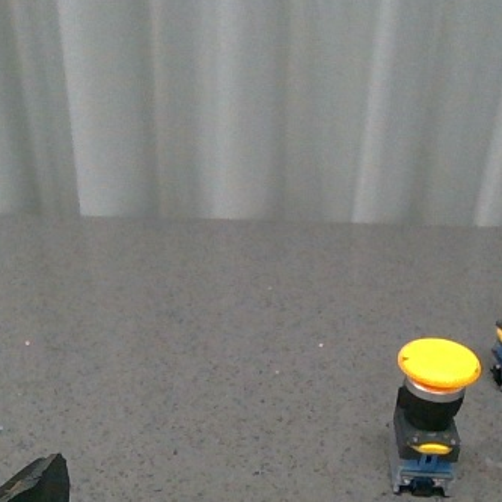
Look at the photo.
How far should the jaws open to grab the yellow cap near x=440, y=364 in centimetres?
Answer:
3.8 centimetres
